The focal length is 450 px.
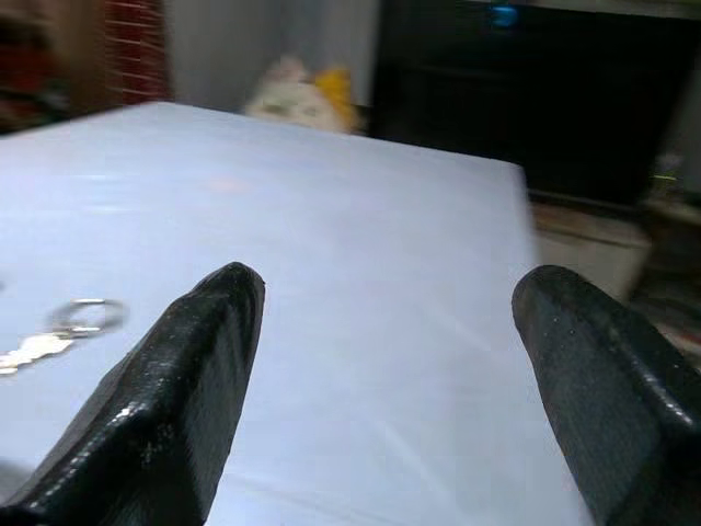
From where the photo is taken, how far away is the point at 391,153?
0.853 meters

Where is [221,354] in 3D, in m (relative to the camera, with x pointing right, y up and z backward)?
(-0.020, -0.016, -0.071)

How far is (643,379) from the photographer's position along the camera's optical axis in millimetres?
61

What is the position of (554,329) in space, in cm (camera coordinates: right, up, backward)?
(3.9, -1.4, -8.4)

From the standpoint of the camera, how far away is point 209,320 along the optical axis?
7.1 centimetres

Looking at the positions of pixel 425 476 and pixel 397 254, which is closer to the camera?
pixel 425 476

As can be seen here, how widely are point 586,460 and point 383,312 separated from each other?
0.930ft

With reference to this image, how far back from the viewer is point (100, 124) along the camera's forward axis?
2.733ft

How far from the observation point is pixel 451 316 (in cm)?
36.1

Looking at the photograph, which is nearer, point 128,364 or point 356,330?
point 128,364

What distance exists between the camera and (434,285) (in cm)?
40.1

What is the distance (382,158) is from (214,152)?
0.304 metres

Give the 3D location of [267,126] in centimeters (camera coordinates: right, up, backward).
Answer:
(-16.5, 26.4, -90.1)

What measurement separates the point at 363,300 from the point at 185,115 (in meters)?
0.720

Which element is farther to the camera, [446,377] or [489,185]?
[489,185]

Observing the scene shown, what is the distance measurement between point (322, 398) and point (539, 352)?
19.9 cm

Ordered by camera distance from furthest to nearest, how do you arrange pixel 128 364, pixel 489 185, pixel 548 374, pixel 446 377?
pixel 489 185, pixel 446 377, pixel 548 374, pixel 128 364

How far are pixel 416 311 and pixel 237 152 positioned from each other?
540 millimetres

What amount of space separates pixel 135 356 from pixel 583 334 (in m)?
0.070

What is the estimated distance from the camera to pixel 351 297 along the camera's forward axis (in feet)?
1.218

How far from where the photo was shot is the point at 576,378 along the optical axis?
0.248 feet

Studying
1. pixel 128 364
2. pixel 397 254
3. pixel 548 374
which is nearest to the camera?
pixel 128 364

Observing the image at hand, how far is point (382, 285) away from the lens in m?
0.393
